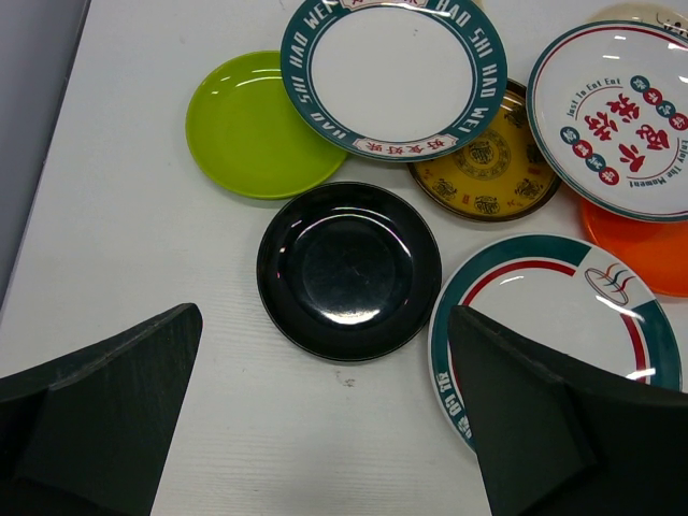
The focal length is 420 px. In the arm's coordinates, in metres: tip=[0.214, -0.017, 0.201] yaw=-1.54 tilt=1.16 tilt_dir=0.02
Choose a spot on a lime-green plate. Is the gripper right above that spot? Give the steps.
Lime-green plate: at (253, 124)
Where the gripper would land: (324, 351)
Gap right in the picture ≈ -0.070 m
Gap up in the picture ≈ 0.205 m
Picture right, in the arm's axes = (cos(yaw), sin(yaw)) = (cos(-1.54), sin(-1.54)) = (0.031, -1.000)
Picture up, in the arm's axes = (-sin(yaw), cos(yaw)) = (1.000, 0.031)
Move = gap right * picture right + gap up * picture up = -0.070 * (0.031, -1.000) + 0.205 * (1.000, 0.031) = (0.203, 0.076) m
Target = tip + move = (0.214, -0.017) + (0.203, 0.076) = (0.417, 0.059) m
Distance to move = sqrt(0.203^2 + 0.076^2) = 0.217 m
Lined up (within 0.02 m)? 0.217 >= 0.02, so no
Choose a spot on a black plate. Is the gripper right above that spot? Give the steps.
Black plate: at (349, 269)
Where the gripper would land: (324, 351)
Gap right in the picture ≈ 0.020 m
Gap up in the picture ≈ 0.068 m
Picture right, in the arm's axes = (cos(yaw), sin(yaw)) = (cos(-1.54), sin(-1.54)) = (0.031, -1.000)
Picture up, in the arm's axes = (-sin(yaw), cos(yaw)) = (1.000, 0.031)
Move = gap right * picture right + gap up * picture up = 0.020 * (0.031, -1.000) + 0.068 * (1.000, 0.031) = (0.069, -0.018) m
Target = tip + move = (0.214, -0.017) + (0.069, -0.018) = (0.283, -0.035) m
Distance to move = sqrt(0.069^2 + (-0.018)^2) = 0.071 m
Lined up (within 0.02 m)? 0.071 >= 0.02, so no
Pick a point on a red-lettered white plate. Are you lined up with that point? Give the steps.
Red-lettered white plate: at (624, 113)
Where the gripper would land: (324, 351)
Gap right in the picture ≈ 0.269 m
Gap up in the picture ≈ 0.214 m
Picture right, in the arm's axes = (cos(yaw), sin(yaw)) = (cos(-1.54), sin(-1.54)) = (0.031, -1.000)
Picture up, in the arm's axes = (-sin(yaw), cos(yaw)) = (1.000, 0.031)
Move = gap right * picture right + gap up * picture up = 0.269 * (0.031, -1.000) + 0.214 * (1.000, 0.031) = (0.222, -0.262) m
Target = tip + move = (0.214, -0.017) + (0.222, -0.262) = (0.436, -0.279) m
Distance to move = sqrt(0.222^2 + (-0.262)^2) = 0.343 m
Lined up (within 0.02 m)? 0.343 >= 0.02, so no
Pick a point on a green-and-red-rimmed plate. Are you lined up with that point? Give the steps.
Green-and-red-rimmed plate: at (548, 312)
Where the gripper would land: (324, 351)
Gap right in the picture ≈ 0.187 m
Gap up in the picture ≈ 0.034 m
Picture right, in the arm's axes = (cos(yaw), sin(yaw)) = (cos(-1.54), sin(-1.54)) = (0.031, -1.000)
Picture up, in the arm's axes = (-sin(yaw), cos(yaw)) = (1.000, 0.031)
Move = gap right * picture right + gap up * picture up = 0.187 * (0.031, -1.000) + 0.034 * (1.000, 0.031) = (0.040, -0.186) m
Target = tip + move = (0.214, -0.017) + (0.040, -0.186) = (0.254, -0.203) m
Distance to move = sqrt(0.040^2 + (-0.186)^2) = 0.190 m
Lined up (within 0.02 m)? 0.190 >= 0.02, so no
